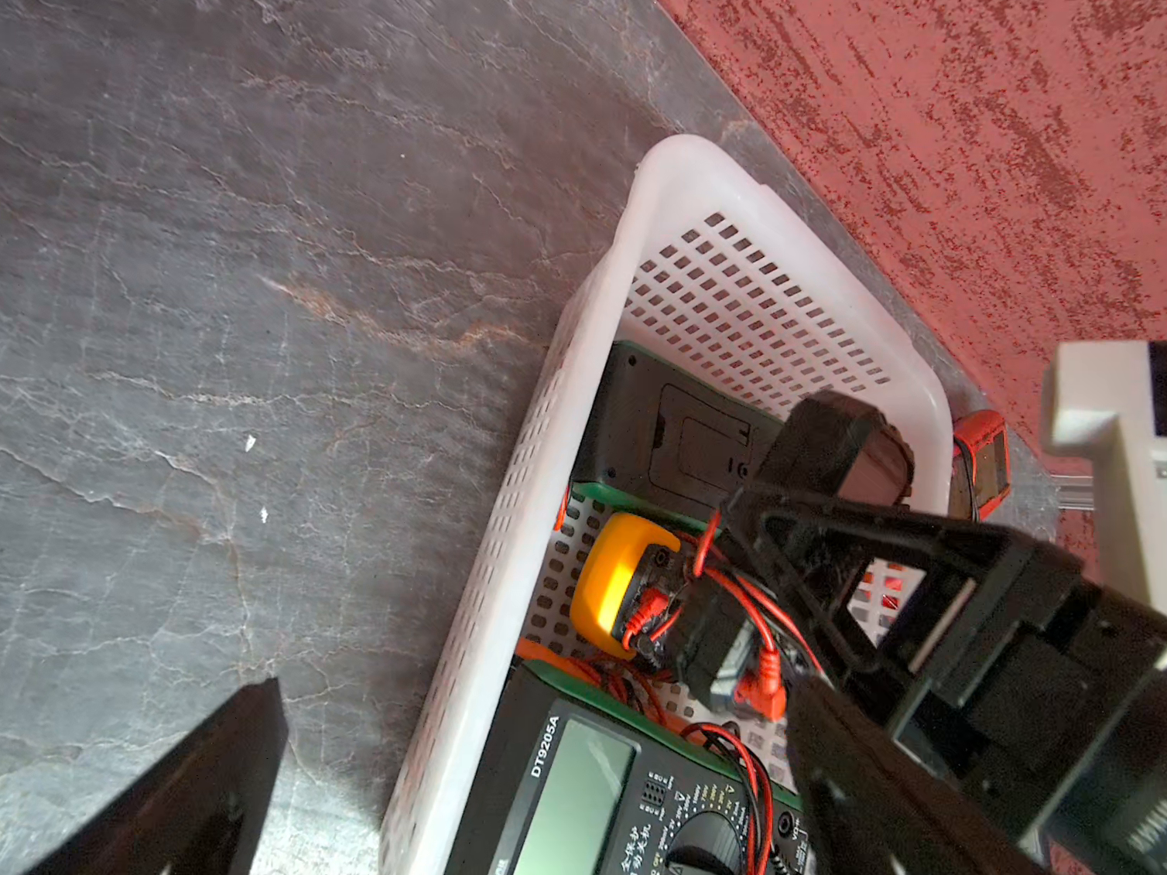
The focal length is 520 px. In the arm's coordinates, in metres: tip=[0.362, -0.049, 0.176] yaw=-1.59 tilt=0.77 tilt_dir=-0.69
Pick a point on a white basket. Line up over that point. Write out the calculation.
White basket: pixel (719, 283)
Where the gripper would land: (343, 567)
Gap right in the picture: about 0.173 m
Gap up in the picture: about 0.131 m
Picture right, in the arm's axes = (cos(yaw), sin(yaw)) = (cos(-1.59), sin(-1.59)) = (-0.019, -1.000)
Picture up, in the arm's axes = (-sin(yaw), cos(yaw)) = (1.000, -0.019)
Move = gap right * picture right + gap up * picture up = 0.173 * (-0.019, -1.000) + 0.131 * (1.000, -0.019) = (0.128, -0.175) m
New position = tip + move = (0.362, -0.049) + (0.128, -0.175) = (0.490, -0.224) m
Distance to move = sqrt(0.128^2 + (-0.175)^2) = 0.217 m
Lined up before the move (within 0.02 m)? 0.217 >= 0.02, so no
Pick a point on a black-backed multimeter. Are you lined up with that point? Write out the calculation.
Black-backed multimeter: pixel (595, 795)
Where the gripper would land: (343, 567)
Gap right in the picture: about 0.076 m
Gap up in the picture: about -0.074 m
Picture right, in the arm's axes = (cos(yaw), sin(yaw)) = (cos(-1.59), sin(-1.59)) = (-0.019, -1.000)
Picture up, in the arm's axes = (-sin(yaw), cos(yaw)) = (1.000, -0.019)
Move = gap right * picture right + gap up * picture up = 0.076 * (-0.019, -1.000) + (-0.074) * (1.000, -0.019) = (-0.075, -0.075) m
New position = tip + move = (0.362, -0.049) + (-0.075, -0.075) = (0.287, -0.124) m
Distance to move = sqrt((-0.075)^2 + (-0.075)^2) = 0.106 m
Lined up (within 0.02 m)? 0.106 >= 0.02, so no
